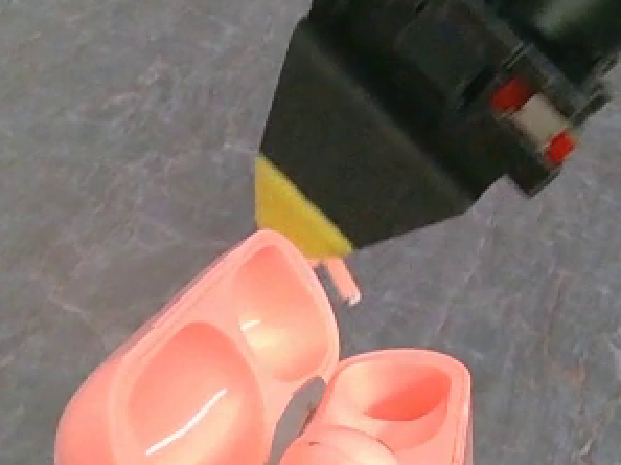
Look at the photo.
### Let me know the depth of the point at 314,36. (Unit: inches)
Roughly 7.6in

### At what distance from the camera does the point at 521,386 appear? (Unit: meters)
Roughly 0.401m

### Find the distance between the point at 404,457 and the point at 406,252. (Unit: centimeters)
Roughly 36.5cm

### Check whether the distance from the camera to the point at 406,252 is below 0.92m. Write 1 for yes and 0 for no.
1

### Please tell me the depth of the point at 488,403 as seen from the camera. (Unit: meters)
Roughly 0.392m

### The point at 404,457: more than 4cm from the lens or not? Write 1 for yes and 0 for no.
1

